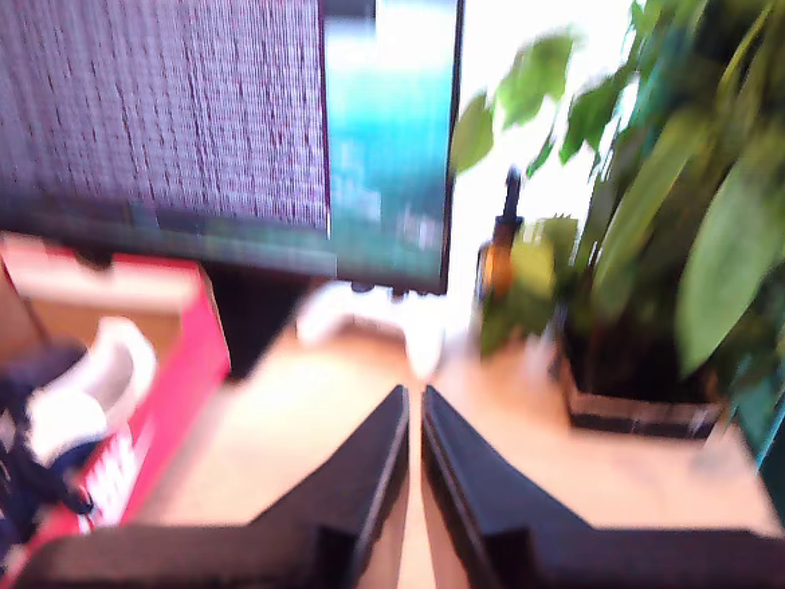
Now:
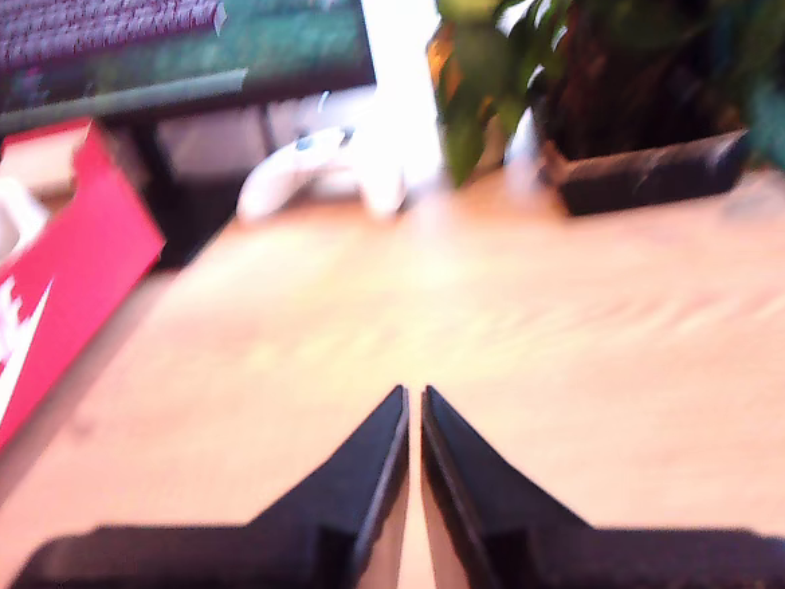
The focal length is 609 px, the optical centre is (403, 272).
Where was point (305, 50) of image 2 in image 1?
[395, 259]
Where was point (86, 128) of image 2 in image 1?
[194, 275]
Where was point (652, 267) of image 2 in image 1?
[629, 509]
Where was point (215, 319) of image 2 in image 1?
[272, 456]
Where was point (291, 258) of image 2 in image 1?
[338, 399]
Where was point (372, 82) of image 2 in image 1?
[442, 294]
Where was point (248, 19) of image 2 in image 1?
[353, 224]
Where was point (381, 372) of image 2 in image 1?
[409, 561]
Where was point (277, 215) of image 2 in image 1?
[329, 344]
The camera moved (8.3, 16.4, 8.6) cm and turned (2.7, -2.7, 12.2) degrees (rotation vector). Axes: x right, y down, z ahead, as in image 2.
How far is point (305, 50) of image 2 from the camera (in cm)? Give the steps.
In image 1: (395, 259)
Lens distortion: small
With the camera's turn undone = (395, 259) rotated by (-2.7, 2.7, -12.2) degrees = (424, 286)
Shift in y = 286 - 50 = 236 px
Pixels from centre = 286 - 272 = 14 px
Depth = (focal length · move down - pixels from centre · move ahead) / shift = (609 · 16.4 - 14 · 8.6) / 236 = (9987.6 - 120.4) / 236 = 9867.2 / 236 = 41.8 cm
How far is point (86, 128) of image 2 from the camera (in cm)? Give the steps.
In image 1: (194, 275)
Lens distortion: small
With the camera's turn undone = (194, 275) rotated by (-2.7, 2.7, -12.2) degrees = (233, 344)
Shift in y = 344 - 128 = 216 px
Pixels from centre = 344 - 272 = 72 px
Depth = (focal length · move down - pixels from centre · move ahead) / shift = (609 · 16.4 - 72 · 8.6) / 216 = (9987.6 - 619.2) / 216 = 9368.4 / 216 = 43.4 cm
